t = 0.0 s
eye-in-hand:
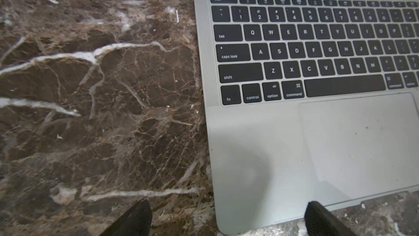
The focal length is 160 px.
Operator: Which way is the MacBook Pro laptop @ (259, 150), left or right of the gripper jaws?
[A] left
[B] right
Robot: B
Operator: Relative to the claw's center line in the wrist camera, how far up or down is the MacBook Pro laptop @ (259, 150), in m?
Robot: 0.006 m up
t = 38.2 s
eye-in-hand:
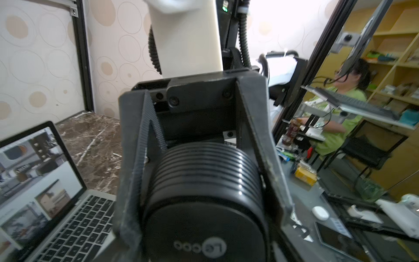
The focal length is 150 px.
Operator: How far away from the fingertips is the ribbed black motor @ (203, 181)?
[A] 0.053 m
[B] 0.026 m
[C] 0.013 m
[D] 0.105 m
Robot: A
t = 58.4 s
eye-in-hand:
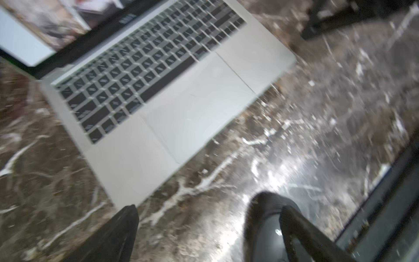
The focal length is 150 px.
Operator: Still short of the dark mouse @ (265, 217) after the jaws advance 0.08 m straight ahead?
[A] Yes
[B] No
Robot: B
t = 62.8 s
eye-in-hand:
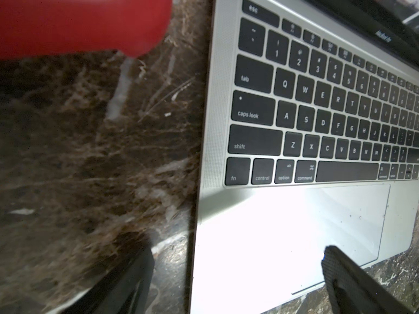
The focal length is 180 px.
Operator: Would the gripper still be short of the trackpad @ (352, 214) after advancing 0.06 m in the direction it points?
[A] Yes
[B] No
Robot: A
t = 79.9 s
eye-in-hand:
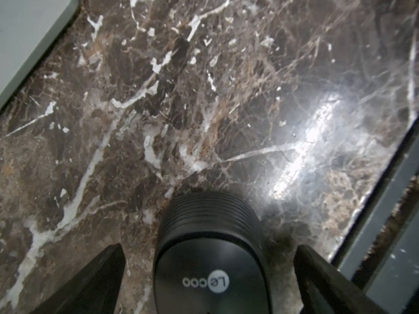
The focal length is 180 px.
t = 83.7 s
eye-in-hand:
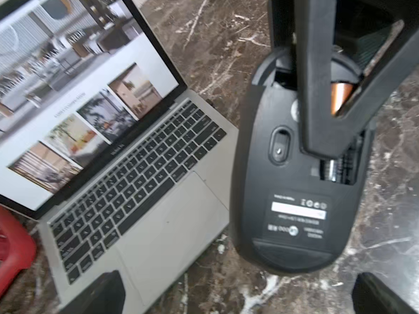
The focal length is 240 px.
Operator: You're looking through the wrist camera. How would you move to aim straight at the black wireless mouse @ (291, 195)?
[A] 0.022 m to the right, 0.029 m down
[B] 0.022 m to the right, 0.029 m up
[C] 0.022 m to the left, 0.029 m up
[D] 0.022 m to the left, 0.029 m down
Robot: B
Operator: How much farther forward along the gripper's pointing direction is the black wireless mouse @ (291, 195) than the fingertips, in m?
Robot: 0.016 m
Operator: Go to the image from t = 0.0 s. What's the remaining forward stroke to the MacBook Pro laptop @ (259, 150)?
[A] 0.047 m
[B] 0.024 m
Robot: A
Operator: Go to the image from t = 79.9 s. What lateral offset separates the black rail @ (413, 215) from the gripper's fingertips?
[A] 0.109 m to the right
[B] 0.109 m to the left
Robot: A
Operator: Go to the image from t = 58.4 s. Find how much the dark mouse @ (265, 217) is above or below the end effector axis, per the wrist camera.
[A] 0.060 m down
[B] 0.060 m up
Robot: A
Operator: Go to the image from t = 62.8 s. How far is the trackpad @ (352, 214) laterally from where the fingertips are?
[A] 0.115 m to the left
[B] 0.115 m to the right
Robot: B
